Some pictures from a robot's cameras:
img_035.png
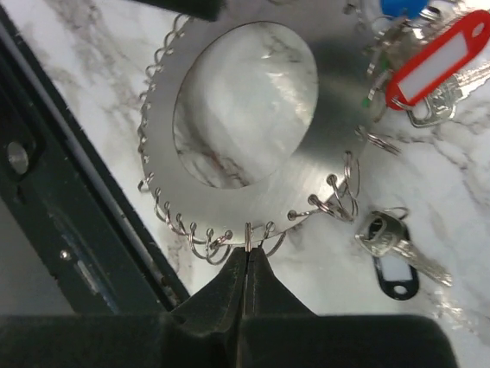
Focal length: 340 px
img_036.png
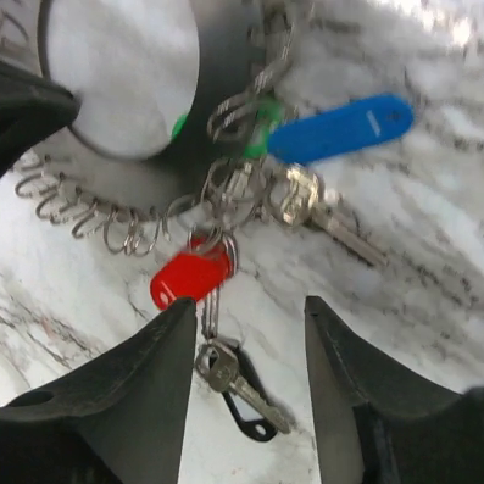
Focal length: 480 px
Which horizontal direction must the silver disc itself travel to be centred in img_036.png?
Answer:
right
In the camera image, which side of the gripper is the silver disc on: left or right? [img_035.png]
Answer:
right
